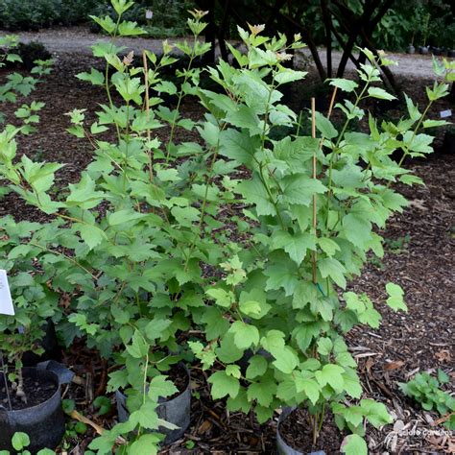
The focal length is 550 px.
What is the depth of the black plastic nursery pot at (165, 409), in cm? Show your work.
Edge pixels: (178, 364), (178, 439)
Real span ≈ 29.5 cm
Span in the image = 439 - 364 = 75 px
Depth = focal length · real span / span in the image = 550 · 29.5 / 75 = 216.3 cm
